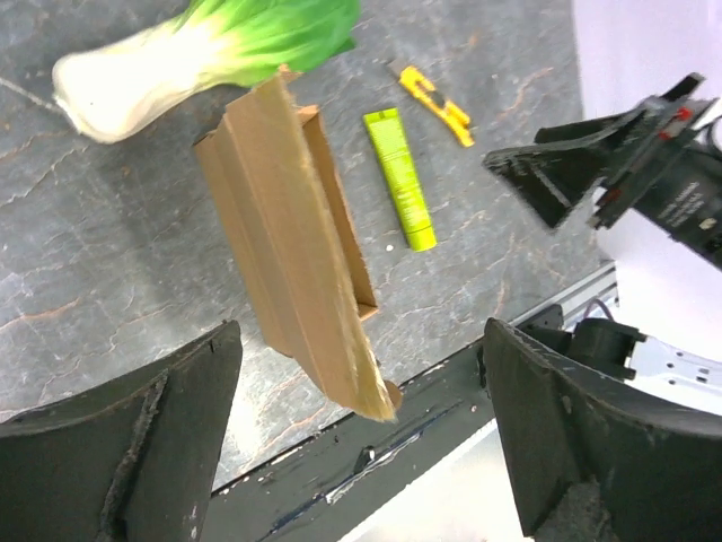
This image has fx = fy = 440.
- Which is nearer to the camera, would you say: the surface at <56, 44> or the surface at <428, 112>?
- The surface at <56, 44>
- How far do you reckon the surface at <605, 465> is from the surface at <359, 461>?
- Around 42.1 centimetres
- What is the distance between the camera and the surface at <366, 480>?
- Around 45.9 centimetres
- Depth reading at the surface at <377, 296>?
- Around 46.5 centimetres
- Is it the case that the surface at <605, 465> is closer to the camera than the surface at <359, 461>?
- Yes
